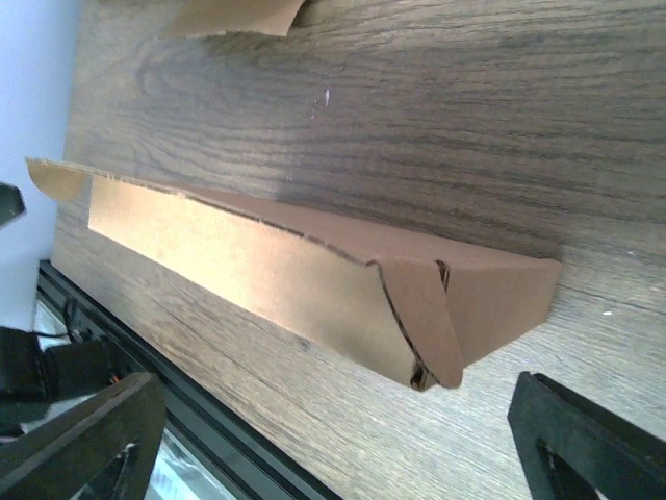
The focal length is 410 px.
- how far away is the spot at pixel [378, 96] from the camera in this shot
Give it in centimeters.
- Approx. 26 centimeters
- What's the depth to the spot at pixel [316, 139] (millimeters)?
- Approx. 289 millimeters
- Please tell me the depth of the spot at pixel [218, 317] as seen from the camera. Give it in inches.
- Approx. 14 inches
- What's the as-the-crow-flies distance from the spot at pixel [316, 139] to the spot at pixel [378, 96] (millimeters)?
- Approx. 54 millimeters
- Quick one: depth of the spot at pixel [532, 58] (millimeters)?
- Approx. 201 millimeters
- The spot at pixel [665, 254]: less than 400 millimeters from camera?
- Yes
